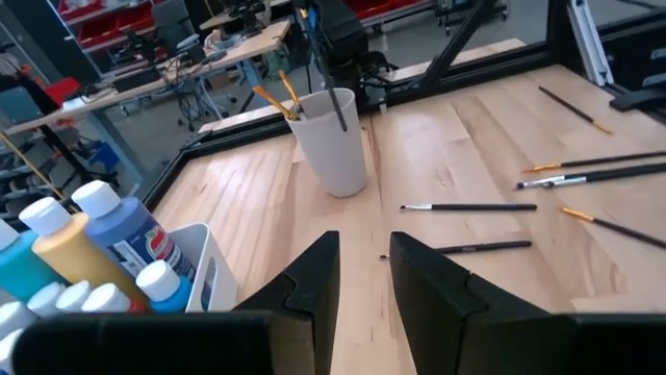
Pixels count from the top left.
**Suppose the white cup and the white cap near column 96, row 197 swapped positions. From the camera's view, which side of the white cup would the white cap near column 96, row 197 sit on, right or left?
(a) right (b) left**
a

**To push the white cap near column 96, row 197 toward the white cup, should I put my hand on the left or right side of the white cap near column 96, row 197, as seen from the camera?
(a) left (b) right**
a

